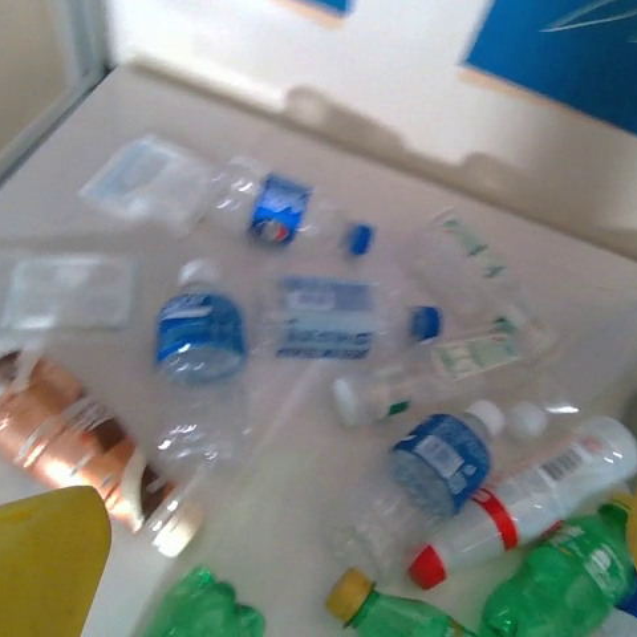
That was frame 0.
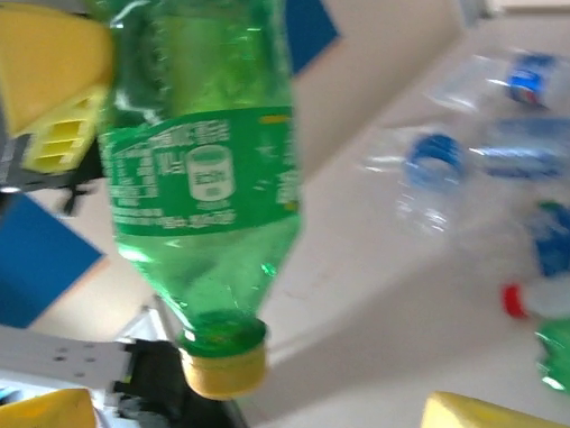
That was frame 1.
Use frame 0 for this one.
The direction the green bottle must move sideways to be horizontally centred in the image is left.
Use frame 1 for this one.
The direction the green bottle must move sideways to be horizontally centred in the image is right.
